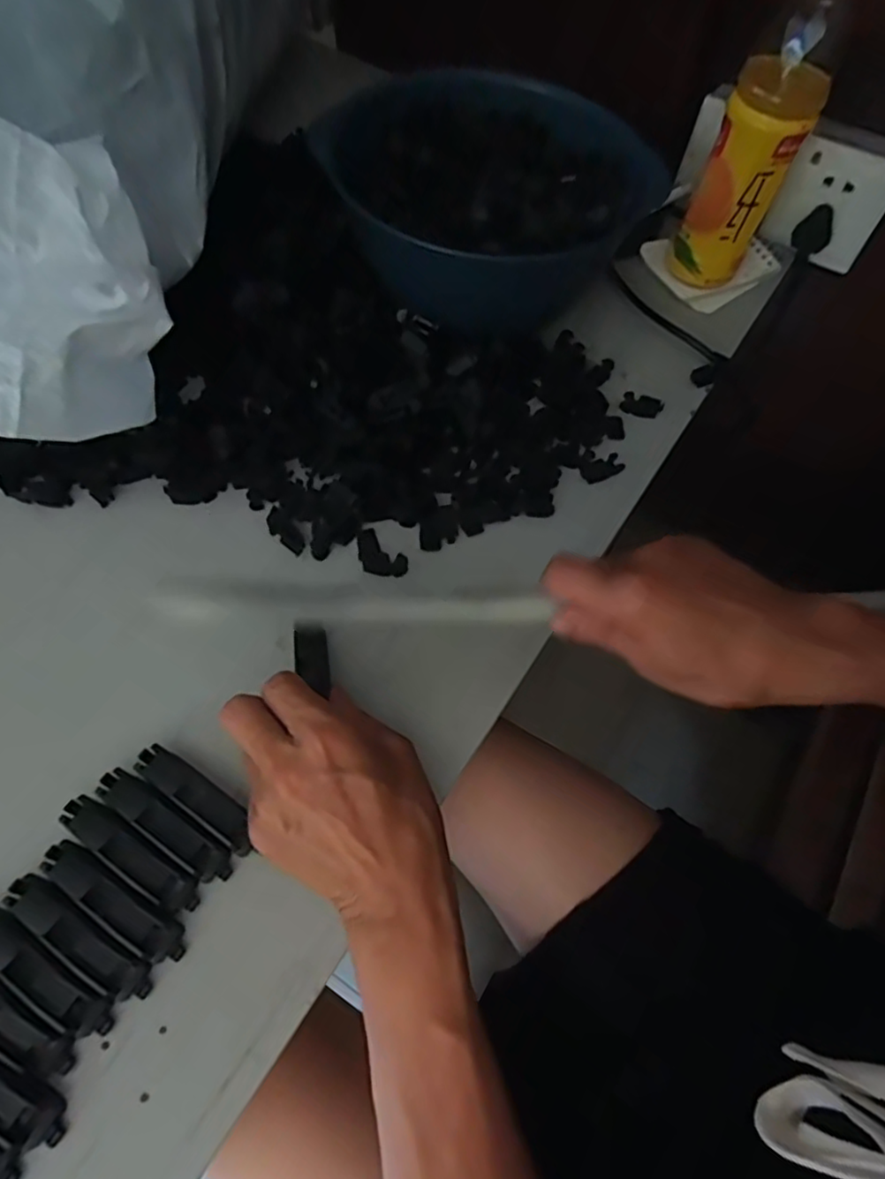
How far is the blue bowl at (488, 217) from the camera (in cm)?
46.2
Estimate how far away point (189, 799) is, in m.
0.306
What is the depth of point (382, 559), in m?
0.385
